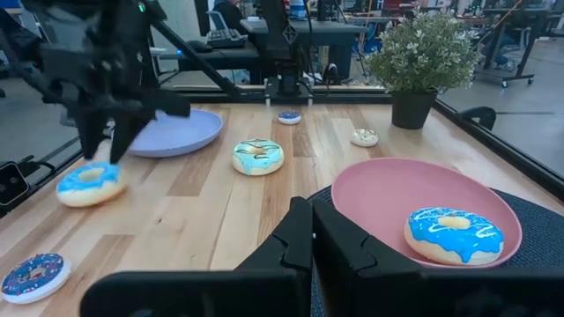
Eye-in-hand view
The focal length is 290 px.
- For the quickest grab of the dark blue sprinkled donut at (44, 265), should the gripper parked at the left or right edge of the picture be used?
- Left
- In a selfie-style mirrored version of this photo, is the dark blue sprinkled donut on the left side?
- No
